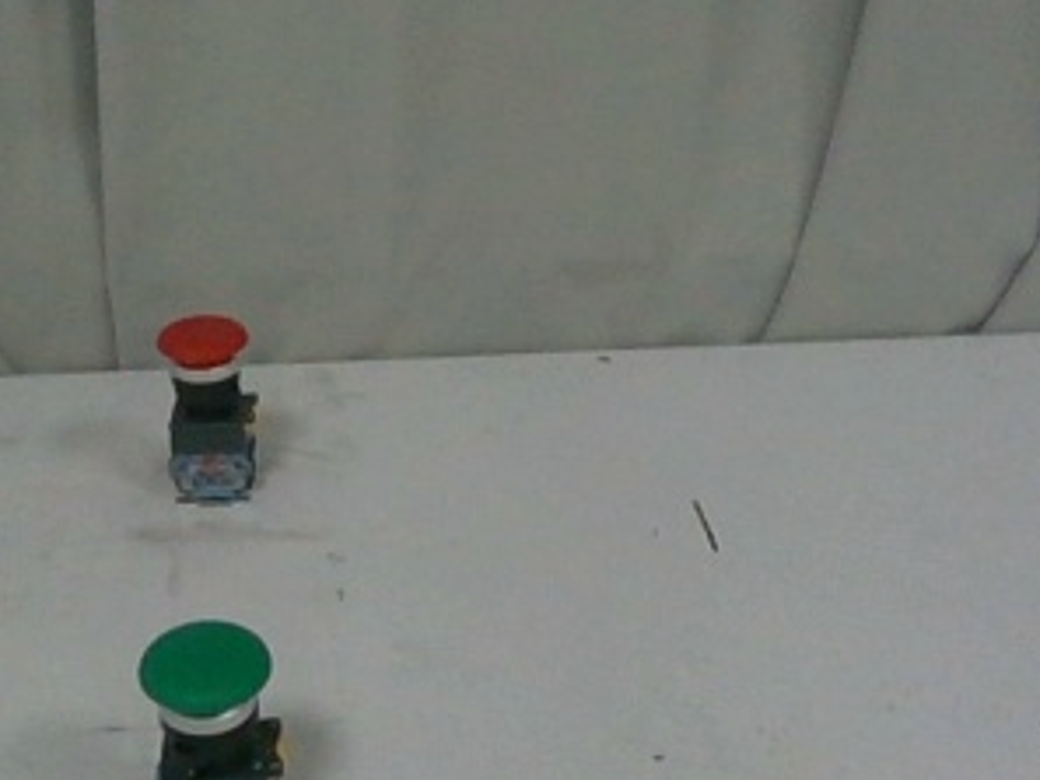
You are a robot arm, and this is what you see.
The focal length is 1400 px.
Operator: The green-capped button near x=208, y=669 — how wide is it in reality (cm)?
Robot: 3.5 centimeters
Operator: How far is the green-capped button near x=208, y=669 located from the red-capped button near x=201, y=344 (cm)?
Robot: 20.7 centimeters
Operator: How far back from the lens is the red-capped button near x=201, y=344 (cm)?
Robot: 58.2 centimeters
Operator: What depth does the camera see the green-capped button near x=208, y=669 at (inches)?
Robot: 16.0 inches
